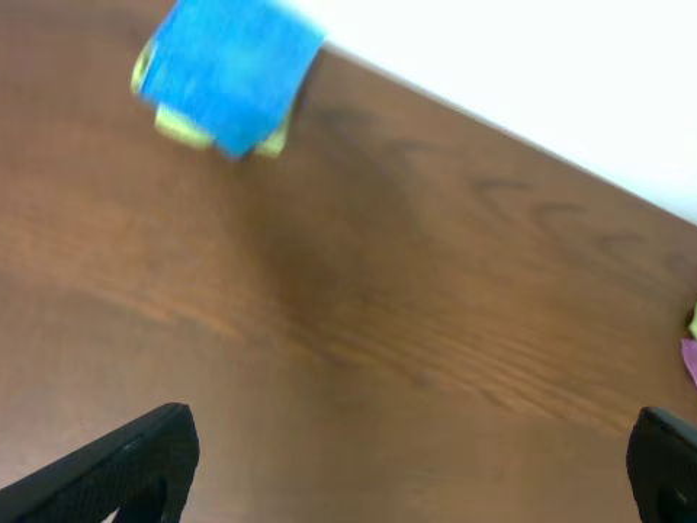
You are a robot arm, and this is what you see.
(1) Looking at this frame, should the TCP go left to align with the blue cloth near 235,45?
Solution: Yes
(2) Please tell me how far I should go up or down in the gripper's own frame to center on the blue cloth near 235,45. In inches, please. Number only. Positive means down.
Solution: -2.4
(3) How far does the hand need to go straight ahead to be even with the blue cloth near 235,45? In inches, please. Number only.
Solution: 15.7
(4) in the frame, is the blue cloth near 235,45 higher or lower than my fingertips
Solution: Higher
